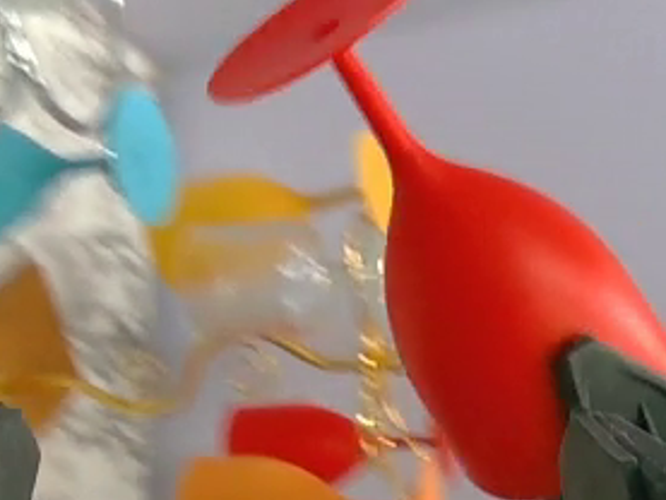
- The surface at x=361, y=368 or the surface at x=133, y=248: which one is farther away from the camera?
(A) the surface at x=133, y=248
(B) the surface at x=361, y=368
- A
- What's the range from the camera to the surface at x=56, y=479?
(A) 1.40 m
(B) 0.80 m
- B
- Camera distance of the surface at x=643, y=73?
(A) 0.92 m
(B) 3.17 m
(C) 1.71 m
(D) 0.50 m
- A
- Can you tell how far the surface at x=652, y=195 is from the camera?
(A) 0.45 m
(B) 0.88 m
- B
- At what distance from the camera does the surface at x=607, y=22 appear?
(A) 1.62 m
(B) 0.95 m
- B
- Please tell me the depth of the surface at x=188, y=46 as seen from the camera.
(A) 1.06 m
(B) 0.52 m
(C) 0.26 m
(D) 2.17 m
- A
- Report the point-to-point distance between the surface at x=133, y=248 and the surface at x=56, y=479.
(A) 0.12 m
(B) 0.27 m
- B
